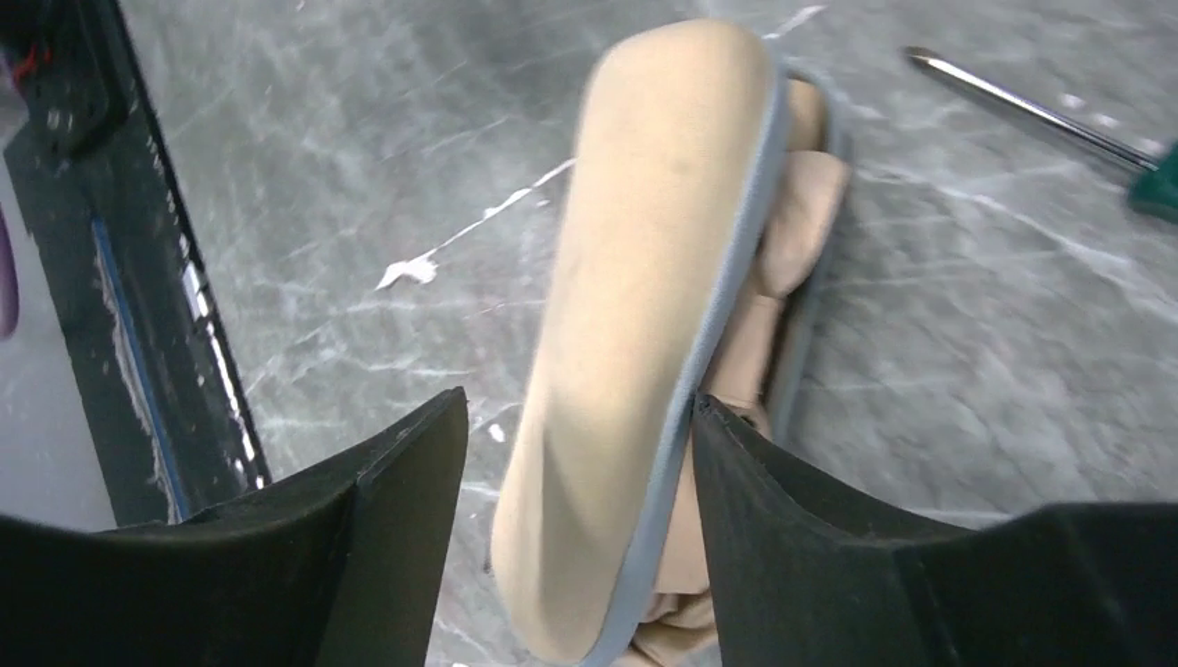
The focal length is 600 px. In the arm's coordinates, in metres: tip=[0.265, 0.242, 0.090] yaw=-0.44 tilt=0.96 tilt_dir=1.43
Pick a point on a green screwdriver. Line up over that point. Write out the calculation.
Green screwdriver: pixel (1127, 159)
Going straight down, the gripper lands at: (588, 403)
Gap right in the picture ≈ 0.138 m
Gap up in the picture ≈ 0.069 m
Picture right, in the arm's axes = (cos(yaw), sin(yaw)) = (cos(-0.44), sin(-0.44)) = (0.905, -0.426)
Picture up, in the arm's axes = (-sin(yaw), cos(yaw)) = (0.426, 0.905)
Move = gap right * picture right + gap up * picture up = 0.138 * (0.905, -0.426) + 0.069 * (0.426, 0.905) = (0.154, 0.004) m
New position = tip + move = (0.265, 0.242) + (0.154, 0.004) = (0.419, 0.246) m
Distance to move = sqrt(0.154^2 + 0.004^2) = 0.154 m
Lined up already (within 0.02 m)? 0.154 >= 0.02, so no
